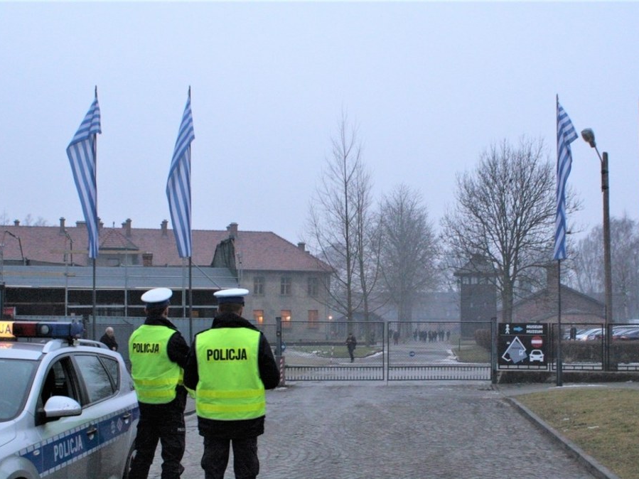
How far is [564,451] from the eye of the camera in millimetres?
11356

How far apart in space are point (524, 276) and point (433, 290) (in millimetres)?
32461

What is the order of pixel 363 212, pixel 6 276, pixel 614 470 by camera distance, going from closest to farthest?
1. pixel 614 470
2. pixel 6 276
3. pixel 363 212

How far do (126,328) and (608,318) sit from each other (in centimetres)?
1487

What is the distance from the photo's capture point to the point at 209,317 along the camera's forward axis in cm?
3731

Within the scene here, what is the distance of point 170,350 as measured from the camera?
743 cm

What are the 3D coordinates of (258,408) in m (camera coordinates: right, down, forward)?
(-0.46, 1.26, 6.14)

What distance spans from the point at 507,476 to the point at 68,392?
5.40 metres

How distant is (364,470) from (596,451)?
313 centimetres

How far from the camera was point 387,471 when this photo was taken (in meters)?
9.89

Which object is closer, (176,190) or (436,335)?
(176,190)

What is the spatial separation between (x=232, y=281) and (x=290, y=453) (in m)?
30.0

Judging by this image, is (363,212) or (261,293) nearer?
(363,212)

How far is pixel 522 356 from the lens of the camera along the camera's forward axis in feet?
78.2

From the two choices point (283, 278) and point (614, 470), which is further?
point (283, 278)

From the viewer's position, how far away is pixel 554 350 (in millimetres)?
24986

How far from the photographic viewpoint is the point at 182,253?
19248 millimetres

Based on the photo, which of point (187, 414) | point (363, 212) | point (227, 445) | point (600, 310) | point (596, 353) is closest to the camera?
point (227, 445)

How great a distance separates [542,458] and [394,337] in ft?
95.1

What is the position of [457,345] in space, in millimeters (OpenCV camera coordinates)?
(6166, 4751, 36434)

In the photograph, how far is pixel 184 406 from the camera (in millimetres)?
7690

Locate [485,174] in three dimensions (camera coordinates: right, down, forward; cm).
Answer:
(836, -328, 4111)

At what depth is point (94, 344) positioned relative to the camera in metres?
7.76
